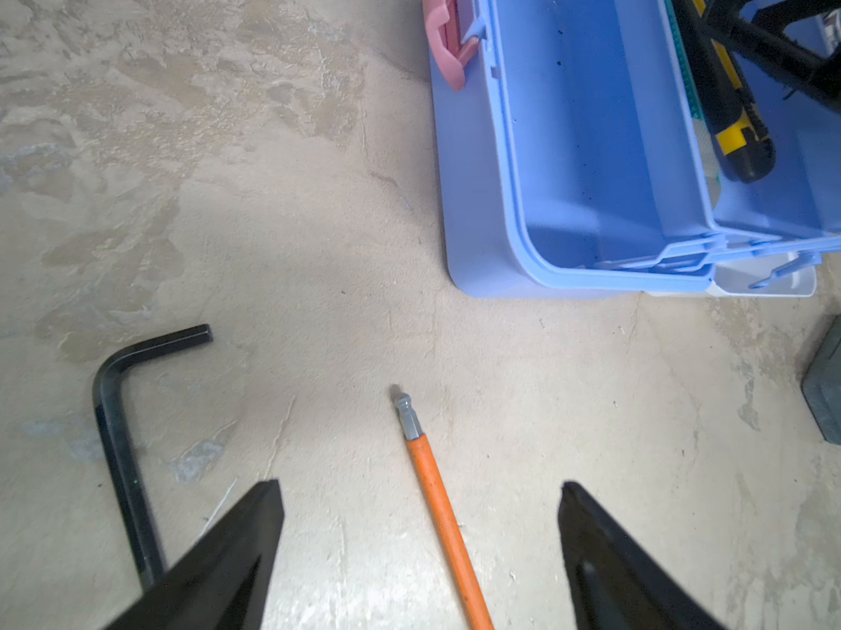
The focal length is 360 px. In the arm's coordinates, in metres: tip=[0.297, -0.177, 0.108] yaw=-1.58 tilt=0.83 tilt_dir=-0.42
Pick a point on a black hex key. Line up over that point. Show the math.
Black hex key: pixel (111, 411)
Spot straight below the gripper: (335, 461)
Error right in the image ~ -0.090 m
Error up in the image ~ 0.022 m
Image right, in the arm's axes = (cos(yaw), sin(yaw)) = (cos(-1.58), sin(-1.58)) = (-0.009, -1.000)
Image up, in the arm's axes = (-sin(yaw), cos(yaw)) = (1.000, -0.009)
Move = error right * image right + error up * image up = -0.090 * (-0.009, -1.000) + 0.022 * (1.000, -0.009) = (0.023, 0.090) m
New position = tip + move = (0.297, -0.177) + (0.023, 0.090) = (0.320, -0.087) m
Distance to move = sqrt(0.023**2 + 0.090**2) = 0.093 m
Already lined up (within 0.02 m)? 0.093 >= 0.02, so no
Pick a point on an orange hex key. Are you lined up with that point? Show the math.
Orange hex key: pixel (436, 500)
Spot straight below the gripper: (335, 461)
Error right in the image ~ 0.049 m
Error up in the image ~ -0.019 m
Image right, in the arm's axes = (cos(yaw), sin(yaw)) = (cos(-1.58), sin(-1.58)) = (-0.009, -1.000)
Image up, in the arm's axes = (-sin(yaw), cos(yaw)) = (1.000, -0.009)
Move = error right * image right + error up * image up = 0.049 * (-0.009, -1.000) + (-0.019) * (1.000, -0.009) = (-0.019, -0.049) m
New position = tip + move = (0.297, -0.177) + (-0.019, -0.049) = (0.278, -0.226) m
Distance to move = sqrt((-0.019)**2 + (-0.049)**2) = 0.053 m
Lined up (within 0.02 m)? 0.053 >= 0.02, so no
